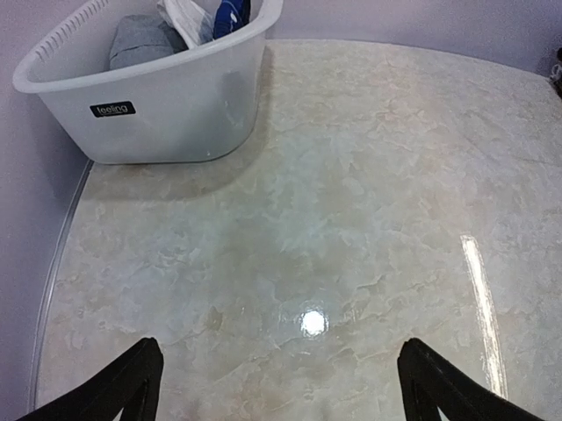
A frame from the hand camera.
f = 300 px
| range to the spot at column 315, row 409 | 7 inches |
| direct distance the spot at column 254, row 80–the spot at column 280, row 191 | 4 inches |
| camera range to the spot at column 433, row 371 | 3 inches |
| the spot at column 228, row 115 depth estimate | 11 inches |
| lens-to-spot at column 294, row 261 distance | 10 inches |
